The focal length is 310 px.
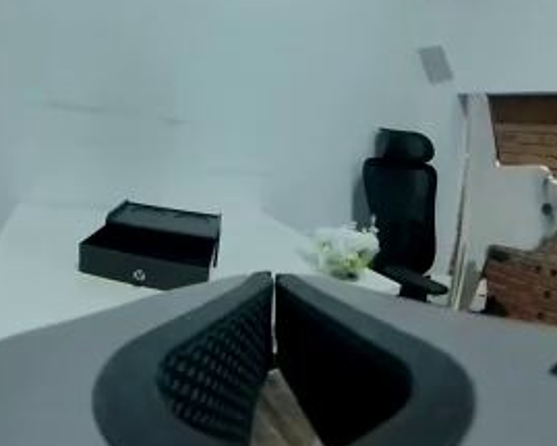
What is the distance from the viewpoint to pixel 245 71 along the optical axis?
0.976 m

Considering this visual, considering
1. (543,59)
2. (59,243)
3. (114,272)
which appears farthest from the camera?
(543,59)

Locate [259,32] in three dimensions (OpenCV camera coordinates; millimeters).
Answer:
(-66, -659, 951)

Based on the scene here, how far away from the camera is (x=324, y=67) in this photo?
1147mm

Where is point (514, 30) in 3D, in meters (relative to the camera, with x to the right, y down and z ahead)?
(1.273, -0.912, 1.195)

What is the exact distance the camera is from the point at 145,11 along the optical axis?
737 mm

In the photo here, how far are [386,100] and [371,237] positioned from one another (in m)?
0.988

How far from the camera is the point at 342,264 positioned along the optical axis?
71.7 centimetres

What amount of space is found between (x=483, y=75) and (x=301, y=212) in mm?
1243

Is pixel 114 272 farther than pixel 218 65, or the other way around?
pixel 218 65

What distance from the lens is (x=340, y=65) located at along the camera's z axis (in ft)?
3.908

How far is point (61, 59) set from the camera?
67.1 cm

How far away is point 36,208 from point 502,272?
2.070 metres

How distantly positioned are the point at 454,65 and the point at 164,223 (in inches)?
67.56

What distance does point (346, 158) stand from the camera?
1.362 metres

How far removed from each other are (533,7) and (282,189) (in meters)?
1.609

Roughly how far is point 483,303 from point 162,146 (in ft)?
4.658

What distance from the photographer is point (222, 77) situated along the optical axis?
3.083 feet

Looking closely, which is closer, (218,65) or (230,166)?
(218,65)

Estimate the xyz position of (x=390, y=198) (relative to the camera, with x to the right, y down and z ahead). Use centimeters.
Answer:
(51.5, -9.9, 141.8)

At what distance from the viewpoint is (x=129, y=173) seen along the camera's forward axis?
88.6 cm

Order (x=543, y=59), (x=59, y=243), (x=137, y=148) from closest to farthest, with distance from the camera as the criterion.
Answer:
(x=59, y=243) → (x=137, y=148) → (x=543, y=59)

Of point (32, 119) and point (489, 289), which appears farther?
point (489, 289)
